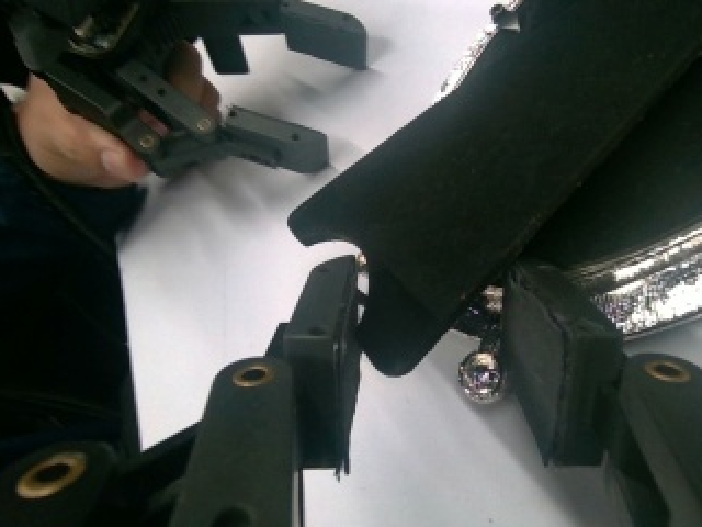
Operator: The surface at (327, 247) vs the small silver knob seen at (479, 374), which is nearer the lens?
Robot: the small silver knob seen at (479, 374)
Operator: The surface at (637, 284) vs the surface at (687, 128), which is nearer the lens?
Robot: the surface at (637, 284)
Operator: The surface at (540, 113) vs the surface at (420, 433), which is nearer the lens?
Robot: the surface at (540, 113)
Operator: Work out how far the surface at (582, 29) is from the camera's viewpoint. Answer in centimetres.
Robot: 10.8 centimeters
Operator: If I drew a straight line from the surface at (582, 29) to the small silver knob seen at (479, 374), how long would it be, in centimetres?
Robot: 8.5 centimeters
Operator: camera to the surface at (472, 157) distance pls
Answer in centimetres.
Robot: 10.0 centimeters
